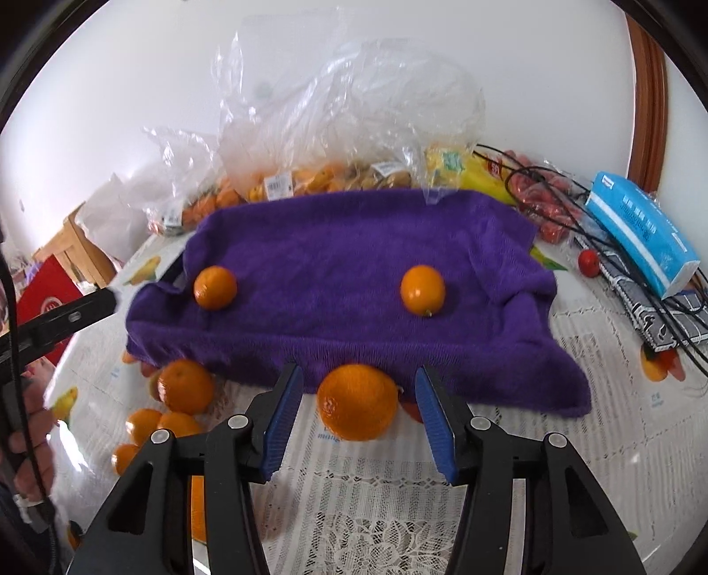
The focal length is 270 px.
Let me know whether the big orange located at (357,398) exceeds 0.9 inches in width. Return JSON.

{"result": true}

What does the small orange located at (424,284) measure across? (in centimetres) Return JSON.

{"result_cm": 3}

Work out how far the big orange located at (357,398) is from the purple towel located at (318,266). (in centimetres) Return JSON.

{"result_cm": 15}

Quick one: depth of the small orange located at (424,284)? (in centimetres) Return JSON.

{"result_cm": 18}

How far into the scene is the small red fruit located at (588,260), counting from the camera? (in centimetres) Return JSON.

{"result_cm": 19}

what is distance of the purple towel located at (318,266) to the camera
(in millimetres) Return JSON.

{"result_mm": 250}

